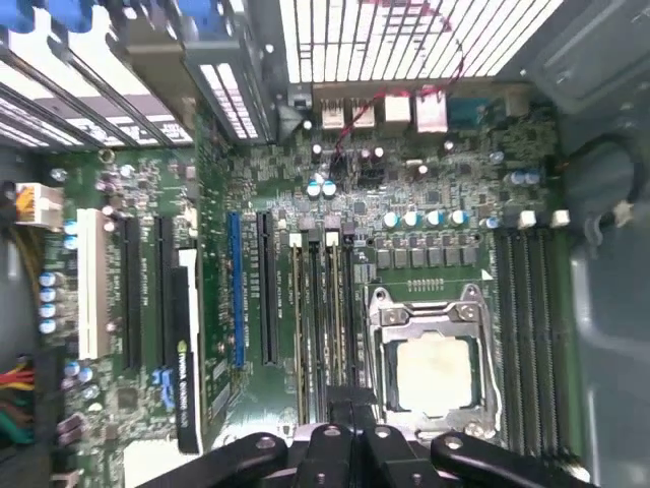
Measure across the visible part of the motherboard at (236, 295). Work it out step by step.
Actual span ≈ 31.7 cm
Opposite edges: (39, 310), (568, 271)
Span in pixels = √((568 - 39)² + (310 - 271)²) = 530 px
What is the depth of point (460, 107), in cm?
24.2
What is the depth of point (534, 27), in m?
0.173
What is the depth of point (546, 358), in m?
0.243
